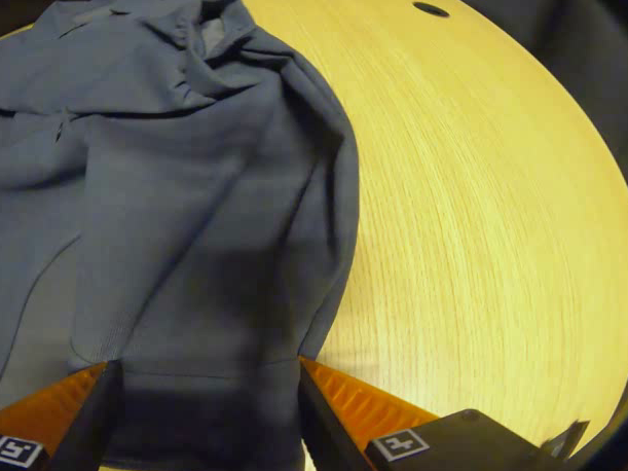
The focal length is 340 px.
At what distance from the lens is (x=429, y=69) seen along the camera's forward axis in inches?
10.57

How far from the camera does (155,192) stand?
15.7 cm

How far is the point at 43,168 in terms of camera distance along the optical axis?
0.145 m

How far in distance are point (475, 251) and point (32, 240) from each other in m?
0.274

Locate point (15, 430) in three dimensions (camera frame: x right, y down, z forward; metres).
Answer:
(-0.080, 0.072, 0.052)

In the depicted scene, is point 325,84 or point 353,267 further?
point 325,84

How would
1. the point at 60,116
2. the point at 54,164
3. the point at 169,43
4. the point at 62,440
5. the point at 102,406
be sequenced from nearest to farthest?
the point at 62,440, the point at 102,406, the point at 54,164, the point at 60,116, the point at 169,43

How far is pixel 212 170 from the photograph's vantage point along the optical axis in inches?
6.90

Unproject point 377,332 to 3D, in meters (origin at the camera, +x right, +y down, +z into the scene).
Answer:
(0.036, 0.055, 0.163)

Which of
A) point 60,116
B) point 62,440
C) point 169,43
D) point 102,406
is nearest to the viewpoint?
point 62,440

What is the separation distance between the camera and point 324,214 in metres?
0.177

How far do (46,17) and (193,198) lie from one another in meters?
0.488

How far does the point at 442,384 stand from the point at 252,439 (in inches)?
4.02

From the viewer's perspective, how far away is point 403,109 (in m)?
0.235

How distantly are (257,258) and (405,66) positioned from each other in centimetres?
24.7

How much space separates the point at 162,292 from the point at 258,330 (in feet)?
0.172

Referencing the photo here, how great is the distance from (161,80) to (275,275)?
172 mm

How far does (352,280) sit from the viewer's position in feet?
0.569

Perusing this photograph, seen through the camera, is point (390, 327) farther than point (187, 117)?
No

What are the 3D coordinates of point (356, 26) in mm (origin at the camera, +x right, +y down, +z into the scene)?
(72, -253, 298)

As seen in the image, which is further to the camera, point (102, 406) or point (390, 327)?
point (390, 327)

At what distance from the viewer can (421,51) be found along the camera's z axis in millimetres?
284

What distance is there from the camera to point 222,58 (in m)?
0.224
